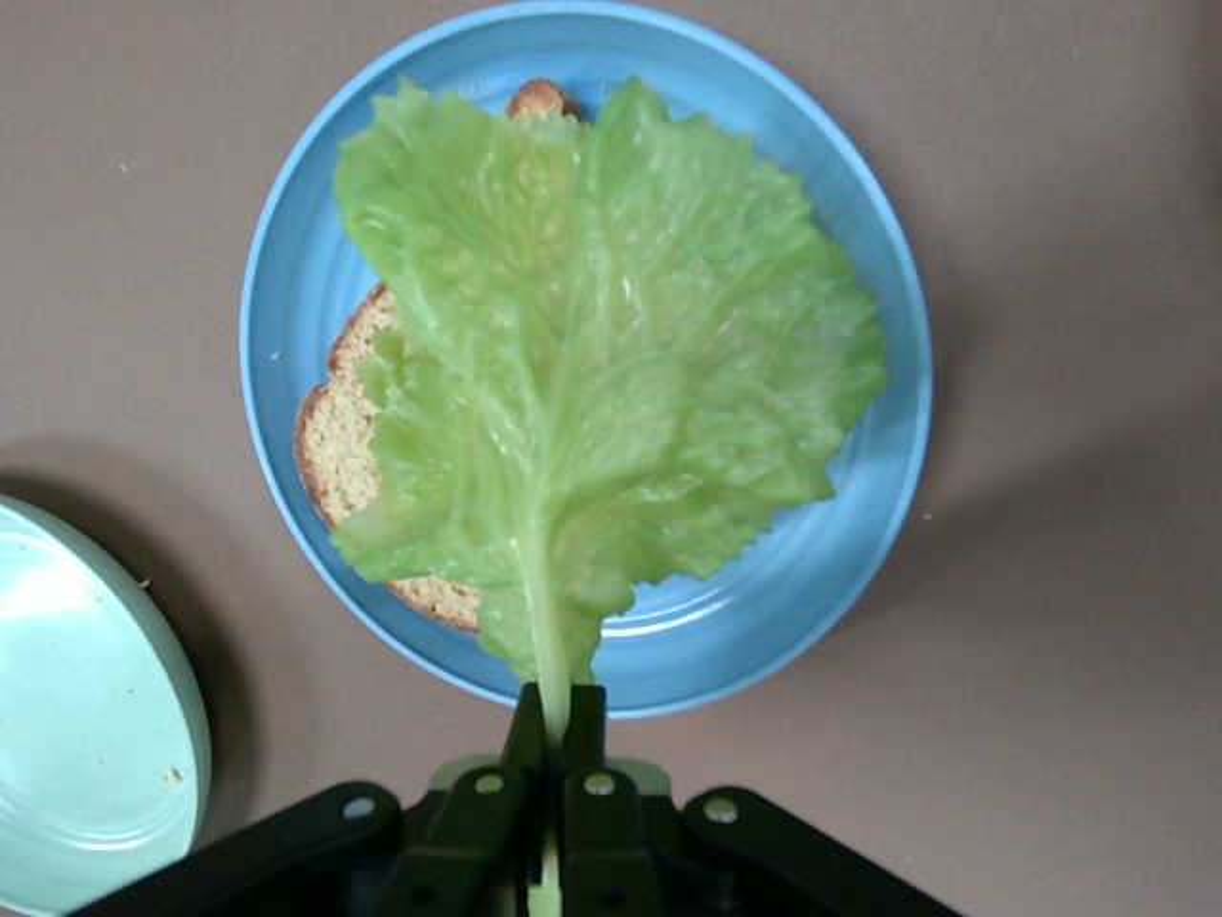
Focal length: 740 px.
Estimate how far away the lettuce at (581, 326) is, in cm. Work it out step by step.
True size ≈ 12.2 cm
Edges: (380, 580), (731, 137)
Size in pixels = √((731 - 380)² + (580 - 137)²) = 565 px
Depth = focal length · true size / size in pixels = 740 · 12.2 / 565 = 16.0 cm
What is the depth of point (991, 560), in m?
0.220
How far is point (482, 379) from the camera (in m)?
0.144
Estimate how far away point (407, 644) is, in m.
0.248
